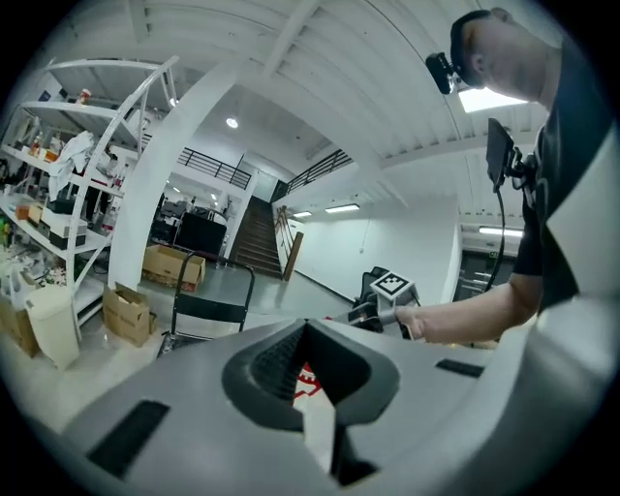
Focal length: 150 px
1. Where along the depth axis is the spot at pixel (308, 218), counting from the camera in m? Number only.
6.12
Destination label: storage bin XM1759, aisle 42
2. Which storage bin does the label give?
XM1759
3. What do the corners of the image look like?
black, from the fisheye lens
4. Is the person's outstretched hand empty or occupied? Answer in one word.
occupied
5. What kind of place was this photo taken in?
an indoor workshop or warehouse
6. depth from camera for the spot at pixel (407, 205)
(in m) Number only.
2.70
